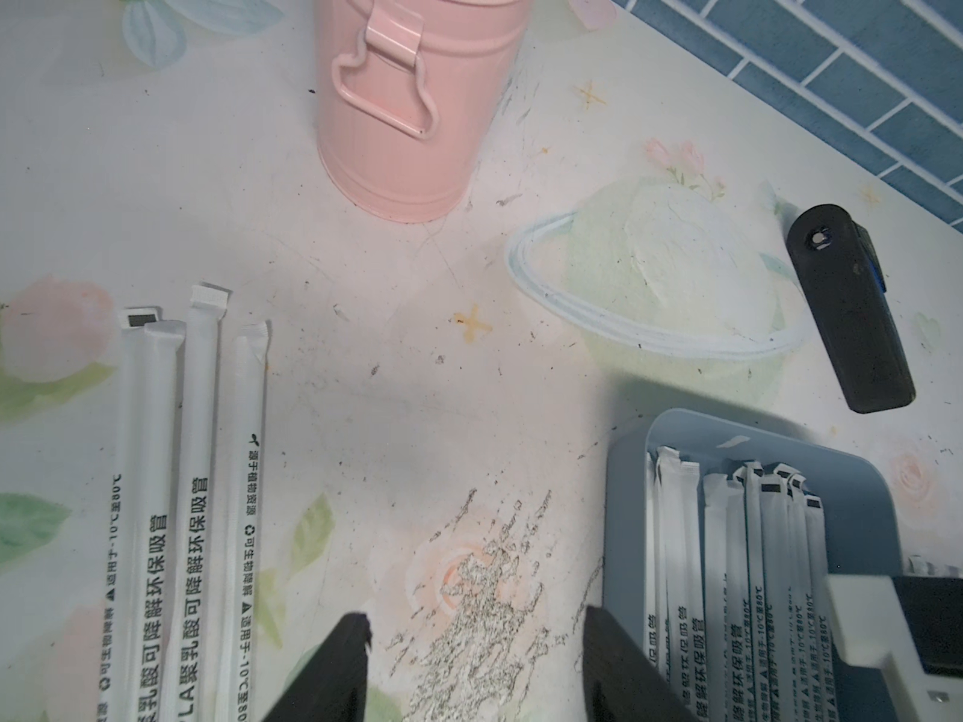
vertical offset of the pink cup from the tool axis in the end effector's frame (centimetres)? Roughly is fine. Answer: up by 12 centimeters
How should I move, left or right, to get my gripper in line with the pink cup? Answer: left
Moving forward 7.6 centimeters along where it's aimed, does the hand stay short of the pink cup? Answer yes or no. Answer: yes
